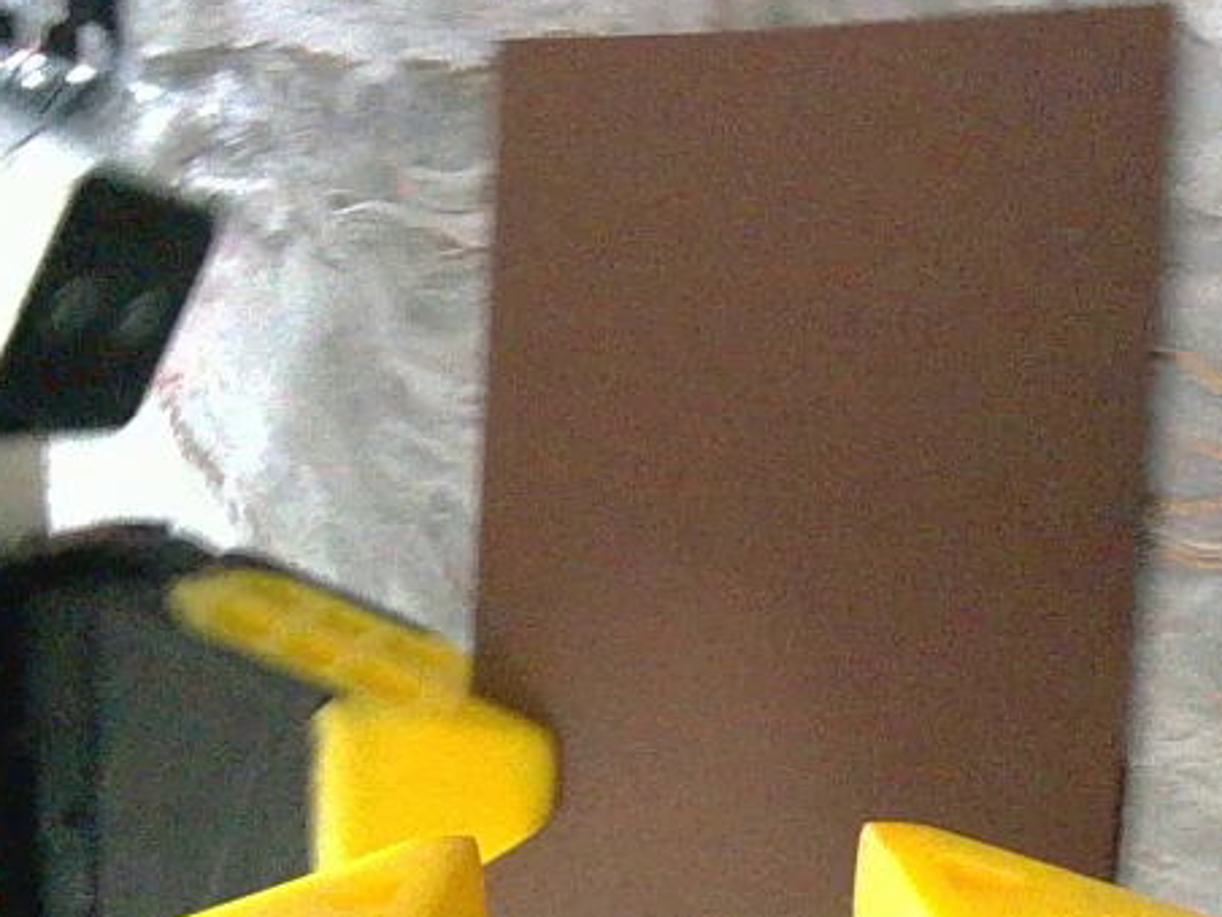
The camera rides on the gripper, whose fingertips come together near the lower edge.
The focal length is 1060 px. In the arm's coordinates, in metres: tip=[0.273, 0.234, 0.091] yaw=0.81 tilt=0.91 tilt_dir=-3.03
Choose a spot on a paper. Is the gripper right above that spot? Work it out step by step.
Paper: pixel (834, 374)
Going straight down, the gripper lands at: (1039, 768)
Error right in the picture ~ -0.022 m
Error up in the picture ~ 0.056 m
Picture right, in the arm's axes = (cos(yaw), sin(yaw)) = (cos(0.81), sin(0.81)) = (0.689, 0.724)
Picture up, in the arm's axes = (-sin(yaw), cos(yaw)) = (-0.724, 0.689)
Move = error right * picture right + error up * picture up = -0.022 * (0.689, 0.724) + 0.056 * (-0.724, 0.689) = (-0.056, 0.023) m
Target = tip + move = (0.273, 0.234) + (-0.056, 0.023) = (0.217, 0.257) m
Distance to move = sqrt((-0.056)**2 + 0.023**2) = 0.061 m
Lined up (within 0.02 m)? 0.061 >= 0.02, so no
